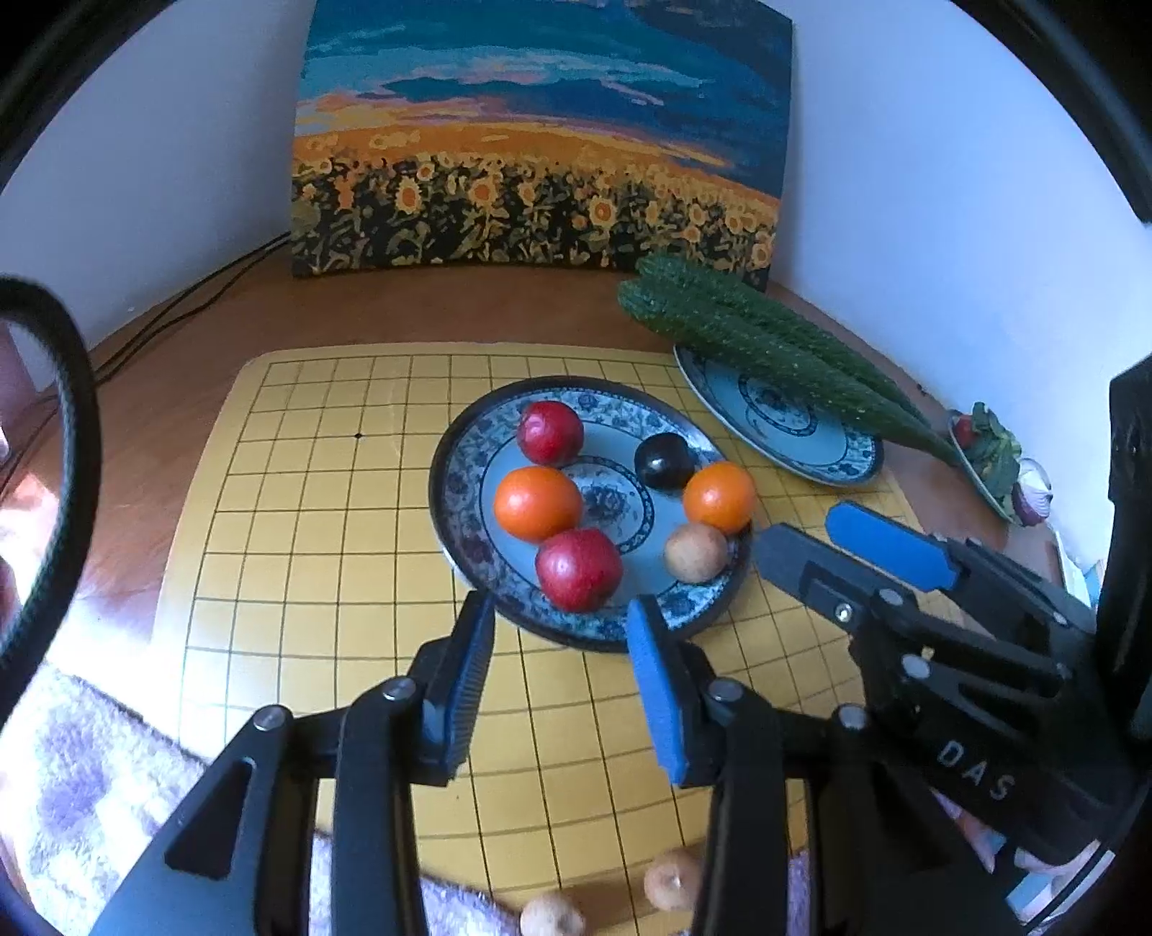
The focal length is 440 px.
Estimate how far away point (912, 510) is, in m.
0.256
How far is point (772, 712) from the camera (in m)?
0.066
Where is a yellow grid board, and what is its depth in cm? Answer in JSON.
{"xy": [309, 577], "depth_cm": 15.7}
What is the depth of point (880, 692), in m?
0.063
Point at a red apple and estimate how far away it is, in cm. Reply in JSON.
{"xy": [577, 564], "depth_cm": 15.0}
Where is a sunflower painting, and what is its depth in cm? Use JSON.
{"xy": [497, 131], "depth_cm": 27.6}
